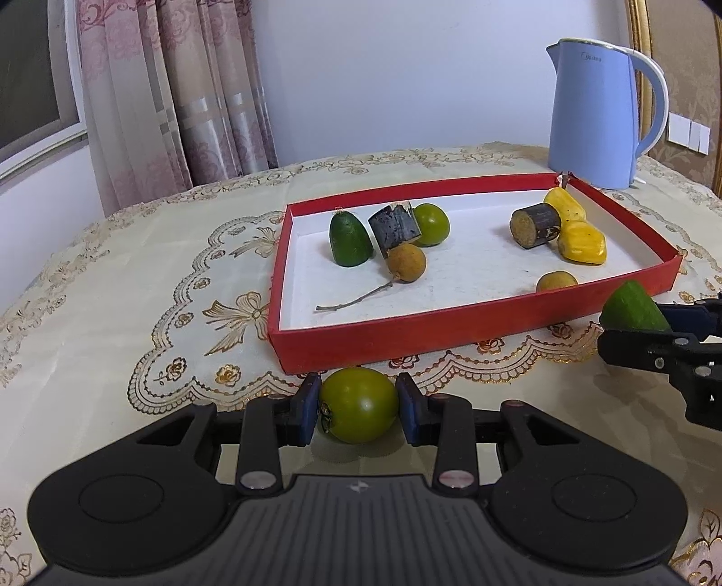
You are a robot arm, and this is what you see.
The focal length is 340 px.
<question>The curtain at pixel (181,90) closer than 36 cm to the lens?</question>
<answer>no</answer>
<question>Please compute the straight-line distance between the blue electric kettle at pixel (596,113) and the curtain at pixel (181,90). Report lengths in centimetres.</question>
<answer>I get 93 cm.</answer>
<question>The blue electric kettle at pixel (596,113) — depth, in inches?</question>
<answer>Roughly 13 in from the viewpoint.</answer>
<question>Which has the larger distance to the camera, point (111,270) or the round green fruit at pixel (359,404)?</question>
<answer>point (111,270)</answer>
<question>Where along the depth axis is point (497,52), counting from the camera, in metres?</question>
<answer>Around 0.85 m.</answer>
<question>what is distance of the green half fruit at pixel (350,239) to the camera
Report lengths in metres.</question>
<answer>The camera is 0.26 m from the green half fruit at pixel (350,239).</answer>
